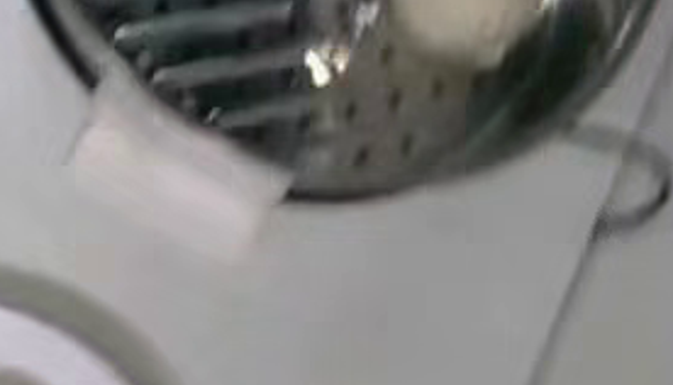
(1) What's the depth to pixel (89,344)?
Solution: Roughly 46.6 centimeters from the viewpoint.
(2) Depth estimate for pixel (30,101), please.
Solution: Roughly 47.0 centimeters.
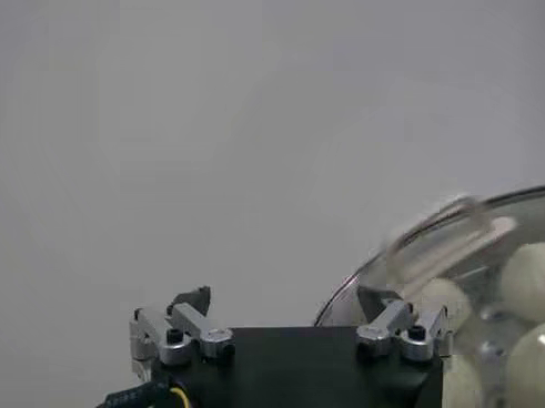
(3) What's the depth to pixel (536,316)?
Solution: Roughly 31.1 centimeters from the viewpoint.
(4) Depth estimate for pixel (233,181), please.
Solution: Roughly 57.9 centimeters.
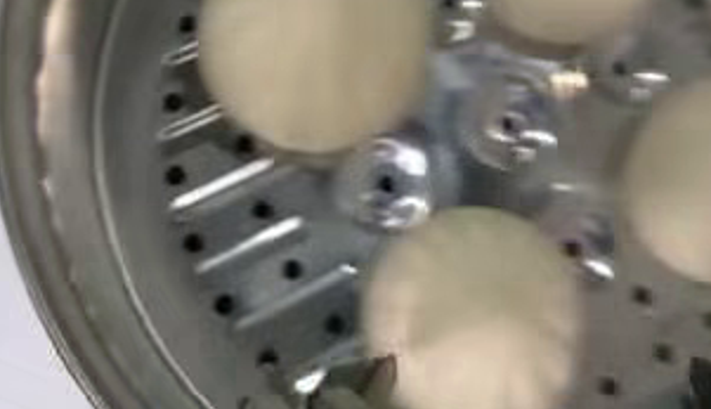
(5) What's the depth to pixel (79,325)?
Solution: Roughly 20.8 centimeters from the viewpoint.
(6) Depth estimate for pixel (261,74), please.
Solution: Roughly 23.3 centimeters.
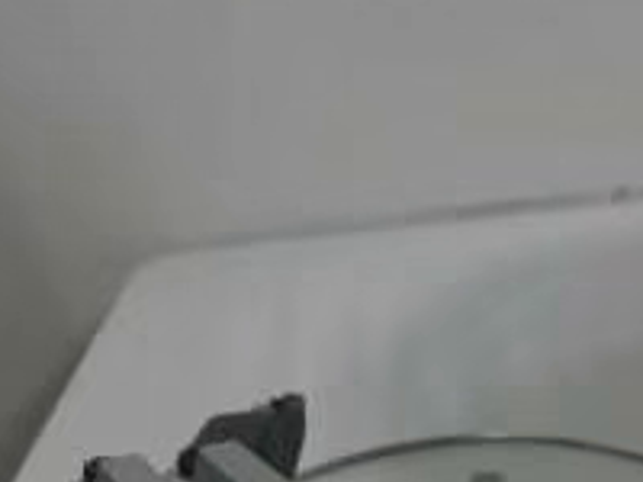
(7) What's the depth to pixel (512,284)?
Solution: Roughly 60.9 centimeters from the viewpoint.
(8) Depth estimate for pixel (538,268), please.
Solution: Roughly 62.2 centimeters.
